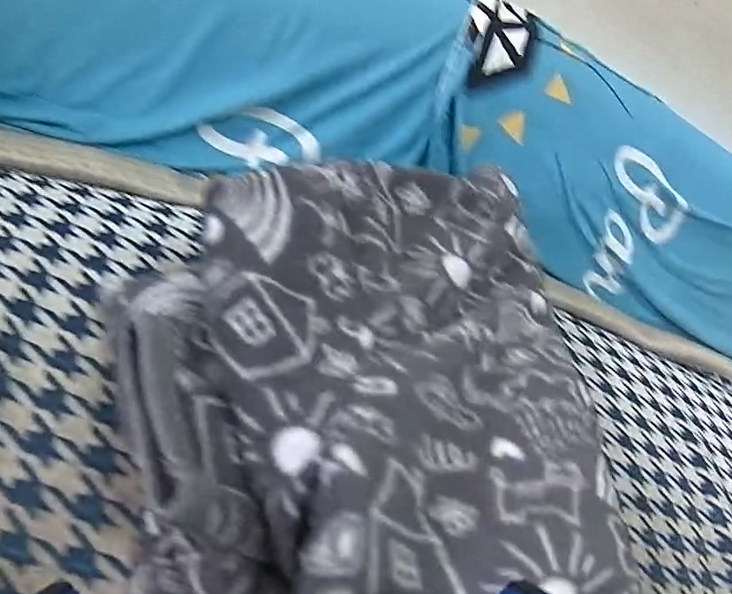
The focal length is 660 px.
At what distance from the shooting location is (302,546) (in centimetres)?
18.7

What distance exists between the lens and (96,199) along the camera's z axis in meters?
0.352

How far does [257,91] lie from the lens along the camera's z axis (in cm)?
39.4

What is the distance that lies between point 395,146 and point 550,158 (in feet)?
0.380

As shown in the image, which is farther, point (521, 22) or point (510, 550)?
point (521, 22)

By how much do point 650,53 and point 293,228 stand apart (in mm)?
427

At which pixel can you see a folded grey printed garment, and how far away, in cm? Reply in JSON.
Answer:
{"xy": [373, 447], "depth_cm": 20.2}

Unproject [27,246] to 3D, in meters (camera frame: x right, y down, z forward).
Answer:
(-0.165, -0.031, 0.296)

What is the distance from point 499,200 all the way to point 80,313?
234 millimetres

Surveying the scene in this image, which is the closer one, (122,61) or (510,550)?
(510,550)

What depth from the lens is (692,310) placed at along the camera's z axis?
0.535 m

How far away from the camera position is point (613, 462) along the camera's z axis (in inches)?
14.48

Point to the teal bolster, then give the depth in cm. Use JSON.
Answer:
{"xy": [108, 32], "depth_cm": 36.1}

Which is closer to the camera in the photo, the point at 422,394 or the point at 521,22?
the point at 422,394

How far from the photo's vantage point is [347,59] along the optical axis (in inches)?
15.80

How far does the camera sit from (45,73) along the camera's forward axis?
361mm

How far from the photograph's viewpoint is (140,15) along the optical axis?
0.362 meters

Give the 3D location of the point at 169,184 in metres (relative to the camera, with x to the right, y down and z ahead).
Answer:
(-0.116, -0.071, 0.383)

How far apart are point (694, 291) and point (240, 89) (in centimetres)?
40.2
